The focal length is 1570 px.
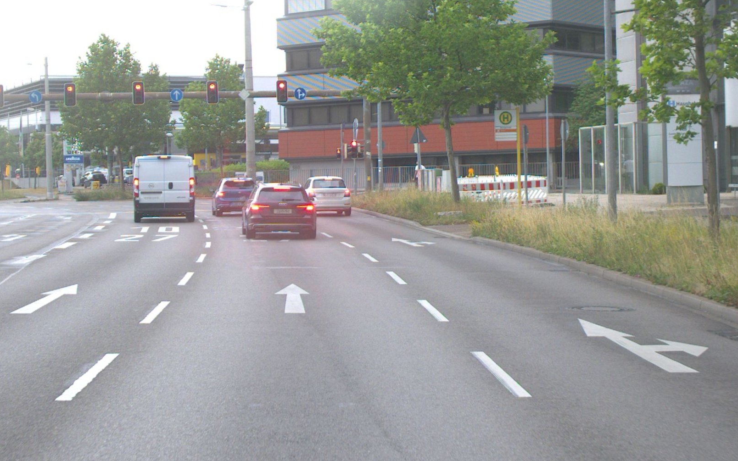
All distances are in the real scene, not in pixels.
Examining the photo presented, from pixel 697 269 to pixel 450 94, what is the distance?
27.6 metres

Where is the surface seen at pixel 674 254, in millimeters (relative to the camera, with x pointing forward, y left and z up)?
(23849, -4622, -354)

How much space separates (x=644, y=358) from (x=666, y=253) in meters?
9.94

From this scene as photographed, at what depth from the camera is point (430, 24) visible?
165ft

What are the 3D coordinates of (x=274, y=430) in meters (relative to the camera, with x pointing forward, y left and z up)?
(10.04, 0.60, -1.27)

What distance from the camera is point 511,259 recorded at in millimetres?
31157

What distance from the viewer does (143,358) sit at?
1405 centimetres

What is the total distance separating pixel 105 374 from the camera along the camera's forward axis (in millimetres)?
12809

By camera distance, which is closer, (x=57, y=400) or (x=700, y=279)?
(x=57, y=400)

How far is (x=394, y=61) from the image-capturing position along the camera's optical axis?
50.1m

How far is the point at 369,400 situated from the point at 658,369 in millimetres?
3220

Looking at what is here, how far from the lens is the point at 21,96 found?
72.0 metres

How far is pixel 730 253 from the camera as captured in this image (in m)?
21.4

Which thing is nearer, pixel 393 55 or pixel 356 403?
pixel 356 403

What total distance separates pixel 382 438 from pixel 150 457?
5.21 ft

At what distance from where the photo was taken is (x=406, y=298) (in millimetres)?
21043

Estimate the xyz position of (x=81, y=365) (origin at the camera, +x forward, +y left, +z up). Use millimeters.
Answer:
(13371, 2448, -1144)

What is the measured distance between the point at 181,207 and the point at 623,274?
29.0 m

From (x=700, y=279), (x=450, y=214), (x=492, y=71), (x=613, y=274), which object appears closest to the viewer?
(x=700, y=279)

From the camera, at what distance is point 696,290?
20.6m

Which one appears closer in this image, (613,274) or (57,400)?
(57,400)

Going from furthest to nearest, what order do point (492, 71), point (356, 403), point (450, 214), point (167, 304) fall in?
point (492, 71), point (450, 214), point (167, 304), point (356, 403)

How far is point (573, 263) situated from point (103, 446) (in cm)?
2002
